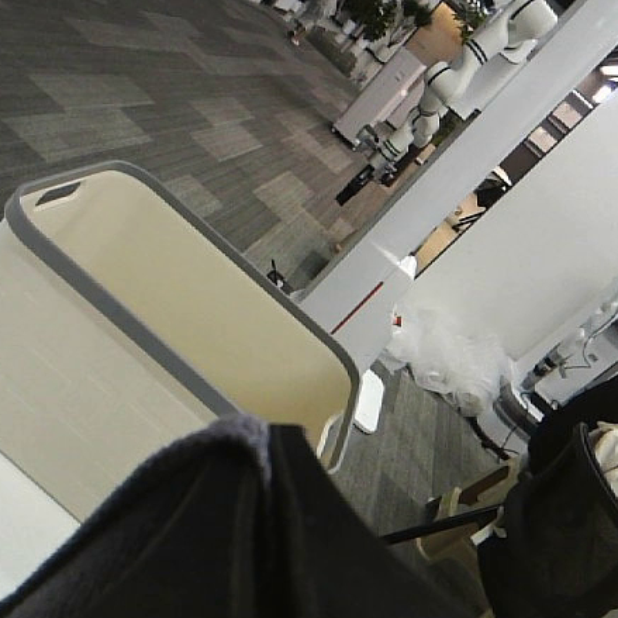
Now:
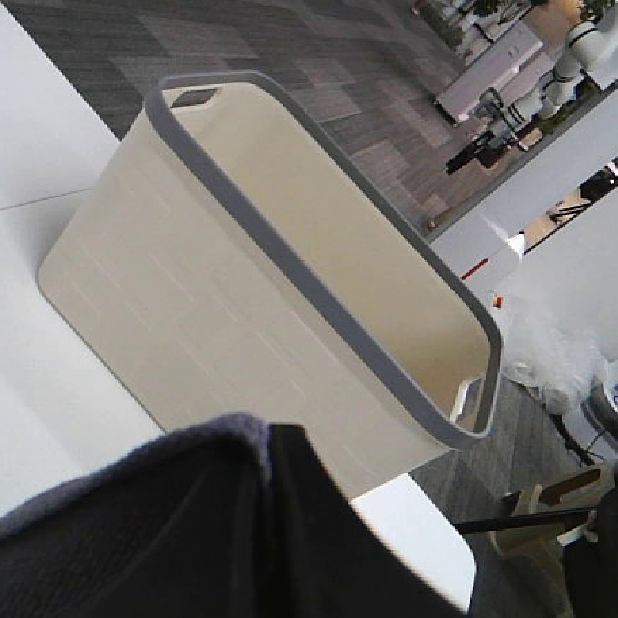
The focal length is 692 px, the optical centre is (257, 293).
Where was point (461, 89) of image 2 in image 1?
[355, 114]
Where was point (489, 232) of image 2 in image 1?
[381, 258]
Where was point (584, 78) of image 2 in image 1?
[448, 110]
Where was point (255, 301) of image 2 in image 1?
[123, 378]
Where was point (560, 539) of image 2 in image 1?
[474, 539]
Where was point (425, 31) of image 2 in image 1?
[319, 61]
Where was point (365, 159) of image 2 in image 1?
[269, 192]
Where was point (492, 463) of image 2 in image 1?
[413, 472]
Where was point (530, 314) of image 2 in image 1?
[437, 325]
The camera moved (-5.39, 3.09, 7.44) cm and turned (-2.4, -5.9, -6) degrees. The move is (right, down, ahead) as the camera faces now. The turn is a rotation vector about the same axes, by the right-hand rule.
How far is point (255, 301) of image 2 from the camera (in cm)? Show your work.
In image 1: (123, 378)
Lens distortion: small
With the camera's turn undone = (123, 378) rotated by (2.4, 5.9, 6) degrees = (190, 337)
Shift in x = 190 - 255 = -65 px
Pixels from centre = 190 - 257 = -67 px
Depth = (focal length * move right - pixels from centre * move ahead) / shift = (692 * (-5.39) - (-67) * 7.44) / (-65) = (-3729.88 - (-498.48)) / (-65) = -3231.4 / (-65) = 49.7 cm
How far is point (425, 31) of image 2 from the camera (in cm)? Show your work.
In image 1: (319, 61)
Lens distortion: small
With the camera's turn undone = (319, 61) rotated by (2.4, 5.9, 6) degrees = (420, 36)
Shift in x = 420 - 425 = -5 px, too small to triangulate
Depth ≈ 793.2 cm
